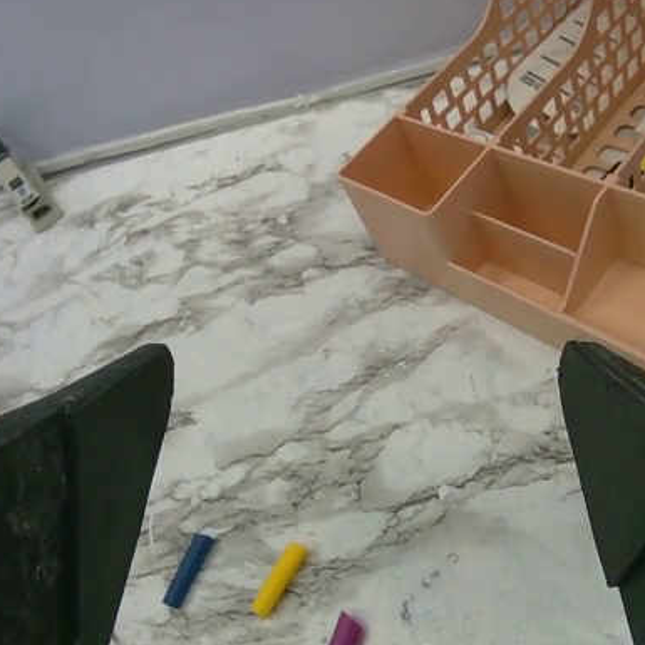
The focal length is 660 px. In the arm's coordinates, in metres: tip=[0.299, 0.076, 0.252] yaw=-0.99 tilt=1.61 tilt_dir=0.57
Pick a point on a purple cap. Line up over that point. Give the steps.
Purple cap: pixel (349, 632)
Spot straight below the gripper: (538, 620)
Offset right in the picture ≈ -0.095 m
Offset up in the picture ≈ 0.000 m
Picture right, in the arm's axes = (cos(yaw), sin(yaw)) = (cos(-0.99), sin(-0.99)) = (0.549, -0.836)
Picture up, in the arm's axes = (-sin(yaw), cos(yaw)) = (0.836, 0.549)
Move = offset right × picture right + offset up × picture up = -0.095 × (0.549, -0.836) + 0.000 × (0.836, 0.549) = (-0.052, 0.079) m
Target = tip + move = (0.299, 0.076) + (-0.052, 0.079) = (0.247, 0.155) m
Length of the move = √((-0.052)² + 0.079²) = 0.095 m
Lined up already (within 0.02 m)? 0.095 ≥ 0.02, so no
